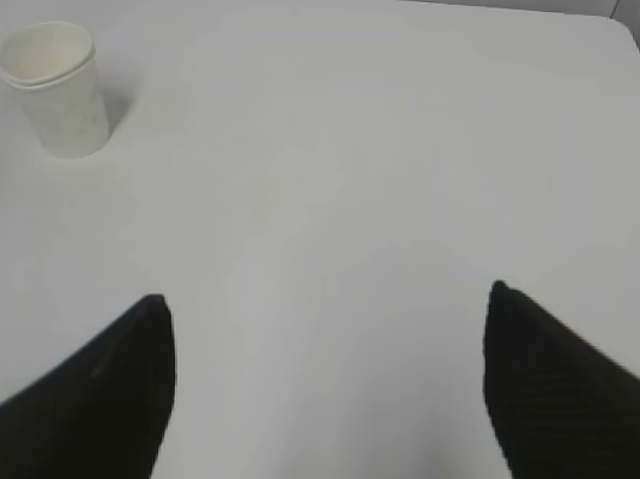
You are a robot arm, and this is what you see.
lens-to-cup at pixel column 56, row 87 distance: 17 in.
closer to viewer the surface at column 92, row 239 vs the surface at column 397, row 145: The surface at column 92, row 239.
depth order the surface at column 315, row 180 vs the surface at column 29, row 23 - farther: The surface at column 29, row 23.
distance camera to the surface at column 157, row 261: 17 in.
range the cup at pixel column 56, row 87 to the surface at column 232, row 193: 6 in.
